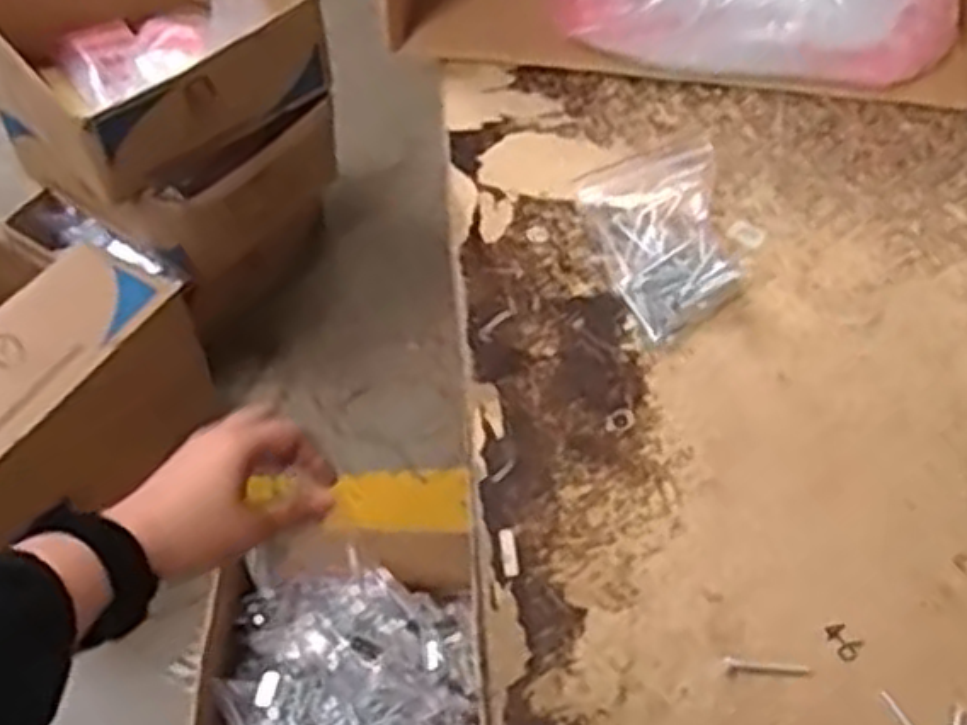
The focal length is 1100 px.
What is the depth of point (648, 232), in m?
0.481
